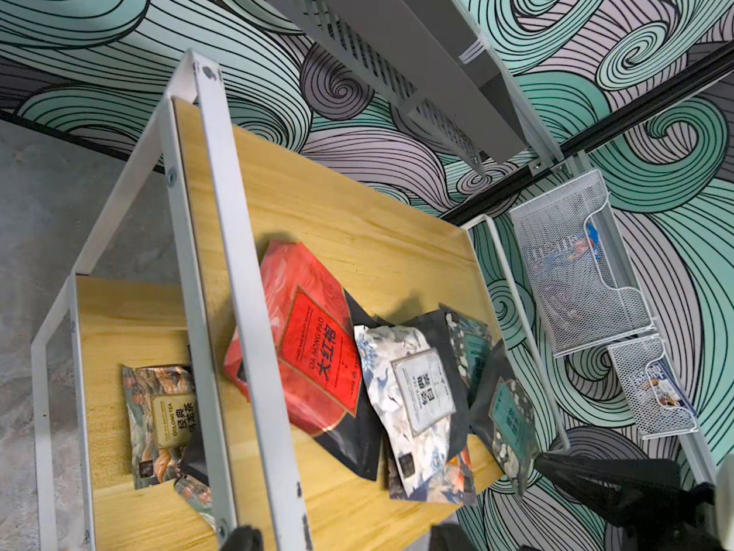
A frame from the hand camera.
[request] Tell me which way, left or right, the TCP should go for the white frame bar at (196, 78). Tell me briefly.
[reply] The white frame bar at (196, 78)? left.
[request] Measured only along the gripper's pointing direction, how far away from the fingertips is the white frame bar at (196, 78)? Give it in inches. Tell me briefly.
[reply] 4.3 in.
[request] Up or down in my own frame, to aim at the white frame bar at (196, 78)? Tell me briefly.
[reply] I'd say up.
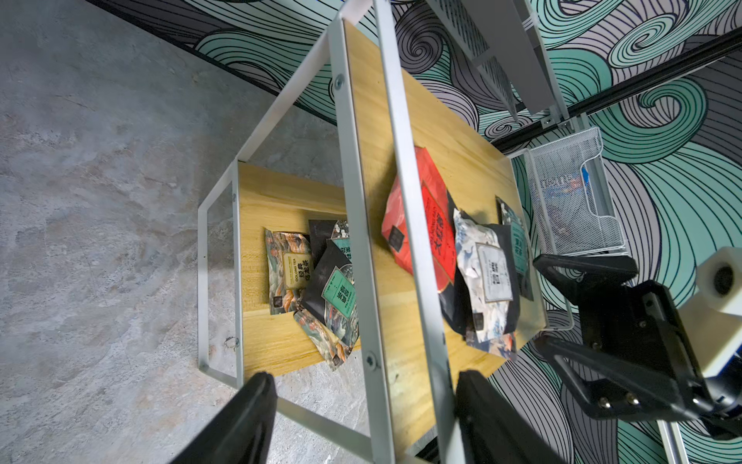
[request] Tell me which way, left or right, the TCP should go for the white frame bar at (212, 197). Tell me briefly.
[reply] The white frame bar at (212, 197)? left.
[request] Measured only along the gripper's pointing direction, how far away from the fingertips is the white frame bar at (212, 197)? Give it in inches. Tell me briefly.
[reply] 10.2 in.
